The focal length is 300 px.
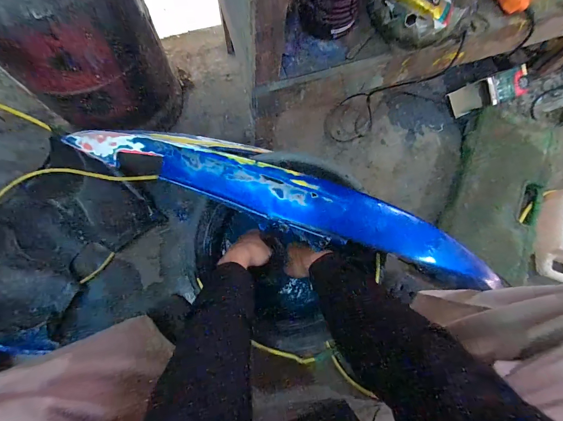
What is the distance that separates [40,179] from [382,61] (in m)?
0.825

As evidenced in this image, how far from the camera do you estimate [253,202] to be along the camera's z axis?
0.506m

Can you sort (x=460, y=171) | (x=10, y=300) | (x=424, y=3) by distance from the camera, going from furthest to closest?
(x=460, y=171)
(x=10, y=300)
(x=424, y=3)

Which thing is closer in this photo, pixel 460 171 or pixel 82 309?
pixel 82 309

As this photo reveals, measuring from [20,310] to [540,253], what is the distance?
45.86 inches

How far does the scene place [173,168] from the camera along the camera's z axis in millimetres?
543

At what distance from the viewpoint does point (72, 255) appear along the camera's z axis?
0.703m

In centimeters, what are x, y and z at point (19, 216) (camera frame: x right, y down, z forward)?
(-61.1, 1.4, 70.6)

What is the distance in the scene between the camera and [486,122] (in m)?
0.818

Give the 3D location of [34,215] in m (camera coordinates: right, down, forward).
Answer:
(-0.581, 0.012, 0.713)

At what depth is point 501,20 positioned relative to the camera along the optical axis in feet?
1.922

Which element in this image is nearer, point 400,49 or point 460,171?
point 400,49

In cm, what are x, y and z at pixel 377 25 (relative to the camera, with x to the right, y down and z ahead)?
(17.8, -34.4, 56.4)

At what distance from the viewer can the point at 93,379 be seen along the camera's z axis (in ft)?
1.358

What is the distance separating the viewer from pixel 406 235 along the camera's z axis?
49.6 centimetres

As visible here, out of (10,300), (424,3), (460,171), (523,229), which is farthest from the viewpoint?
(460,171)

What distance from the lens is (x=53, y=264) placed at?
0.682 m

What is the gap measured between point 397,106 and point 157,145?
659mm

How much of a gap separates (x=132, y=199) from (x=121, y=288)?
215 millimetres

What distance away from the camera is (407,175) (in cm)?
85.4

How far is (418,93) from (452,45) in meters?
0.263

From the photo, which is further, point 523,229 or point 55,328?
point 523,229

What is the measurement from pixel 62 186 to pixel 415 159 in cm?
92.1
